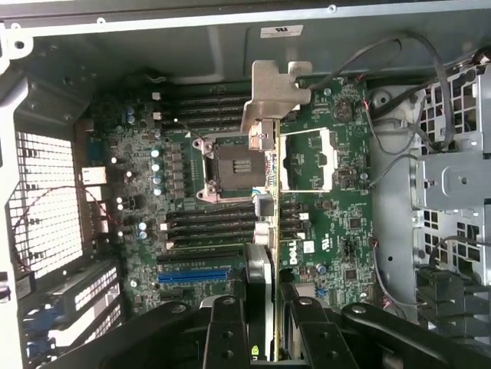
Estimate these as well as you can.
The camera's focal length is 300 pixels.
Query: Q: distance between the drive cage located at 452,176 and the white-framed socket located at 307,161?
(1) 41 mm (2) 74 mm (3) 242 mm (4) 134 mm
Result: (4)
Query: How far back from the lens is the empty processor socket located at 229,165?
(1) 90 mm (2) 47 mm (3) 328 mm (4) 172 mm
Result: (3)
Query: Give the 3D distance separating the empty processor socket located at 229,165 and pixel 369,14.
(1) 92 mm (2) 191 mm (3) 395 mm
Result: (2)
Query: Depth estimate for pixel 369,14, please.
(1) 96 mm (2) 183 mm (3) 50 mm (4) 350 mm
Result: (2)
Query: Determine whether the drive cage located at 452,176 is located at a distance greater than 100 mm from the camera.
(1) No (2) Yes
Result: (2)
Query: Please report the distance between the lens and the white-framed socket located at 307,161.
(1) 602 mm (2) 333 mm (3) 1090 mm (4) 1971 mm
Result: (2)
